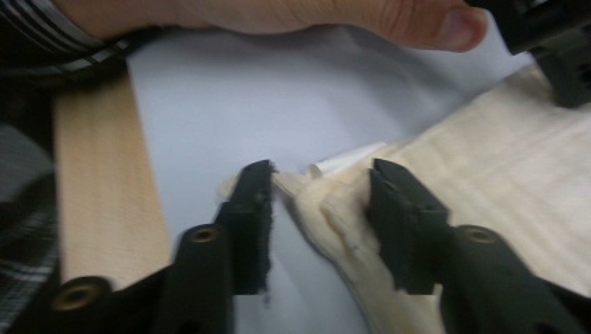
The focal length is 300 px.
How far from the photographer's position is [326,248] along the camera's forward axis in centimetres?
10.2

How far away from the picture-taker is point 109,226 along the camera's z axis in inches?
5.30

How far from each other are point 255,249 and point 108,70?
0.161m

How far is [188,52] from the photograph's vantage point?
0.510 feet

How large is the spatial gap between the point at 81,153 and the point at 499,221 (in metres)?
0.183

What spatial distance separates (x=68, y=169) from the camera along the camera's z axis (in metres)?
0.149

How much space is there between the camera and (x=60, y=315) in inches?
1.98

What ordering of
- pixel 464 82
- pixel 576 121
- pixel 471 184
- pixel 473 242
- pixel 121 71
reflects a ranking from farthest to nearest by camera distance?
pixel 121 71 → pixel 464 82 → pixel 576 121 → pixel 471 184 → pixel 473 242

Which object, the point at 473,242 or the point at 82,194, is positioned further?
the point at 82,194

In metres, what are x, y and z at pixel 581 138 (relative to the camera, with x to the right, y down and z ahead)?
(0.108, -0.011, 0.113)

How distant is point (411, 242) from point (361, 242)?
21 millimetres

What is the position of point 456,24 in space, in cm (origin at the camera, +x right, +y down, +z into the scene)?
(5.3, -4.7, 9.9)

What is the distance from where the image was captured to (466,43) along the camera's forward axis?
0.102 m

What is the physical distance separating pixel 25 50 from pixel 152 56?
0.051 metres

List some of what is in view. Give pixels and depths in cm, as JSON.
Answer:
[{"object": "cloth", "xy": [502, 160], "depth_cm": 11.3}]

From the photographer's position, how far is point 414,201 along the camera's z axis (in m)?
0.072

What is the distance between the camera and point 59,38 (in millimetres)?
133

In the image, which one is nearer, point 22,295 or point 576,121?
point 576,121
